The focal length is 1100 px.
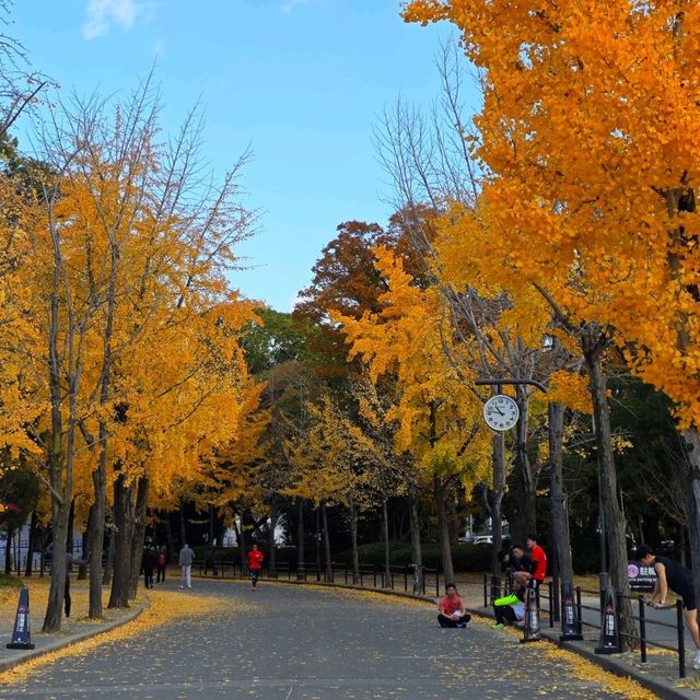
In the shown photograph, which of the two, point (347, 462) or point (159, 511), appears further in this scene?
point (159, 511)

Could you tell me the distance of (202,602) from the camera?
35594 millimetres

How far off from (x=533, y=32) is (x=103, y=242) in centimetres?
1375

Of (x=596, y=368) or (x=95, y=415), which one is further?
(x=95, y=415)

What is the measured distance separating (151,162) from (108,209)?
1.83 meters

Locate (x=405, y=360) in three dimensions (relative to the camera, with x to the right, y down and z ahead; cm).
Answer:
(168, 32, 3366)

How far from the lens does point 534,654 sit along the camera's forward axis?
56.6ft

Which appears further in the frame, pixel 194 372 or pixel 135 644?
pixel 194 372

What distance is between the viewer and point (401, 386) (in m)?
36.4

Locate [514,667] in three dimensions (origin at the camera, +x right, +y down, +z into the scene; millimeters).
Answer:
(2280, 4401, 15297)

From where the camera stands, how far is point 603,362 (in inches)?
970

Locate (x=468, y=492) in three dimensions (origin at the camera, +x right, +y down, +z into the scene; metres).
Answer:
(3.68, 4.43, 34.28)

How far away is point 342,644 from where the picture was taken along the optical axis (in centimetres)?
1881

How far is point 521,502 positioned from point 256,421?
1313 inches

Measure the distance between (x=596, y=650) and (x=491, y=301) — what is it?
1217 cm

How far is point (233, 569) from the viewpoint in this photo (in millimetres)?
63469

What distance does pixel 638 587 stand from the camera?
29.6 m

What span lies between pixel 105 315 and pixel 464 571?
2929 centimetres

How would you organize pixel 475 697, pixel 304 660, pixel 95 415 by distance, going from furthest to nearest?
pixel 95 415 > pixel 304 660 > pixel 475 697

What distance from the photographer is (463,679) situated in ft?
45.1

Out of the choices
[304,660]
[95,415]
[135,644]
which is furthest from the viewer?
[95,415]

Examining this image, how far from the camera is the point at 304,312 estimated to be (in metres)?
56.6

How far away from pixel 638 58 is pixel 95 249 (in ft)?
51.5
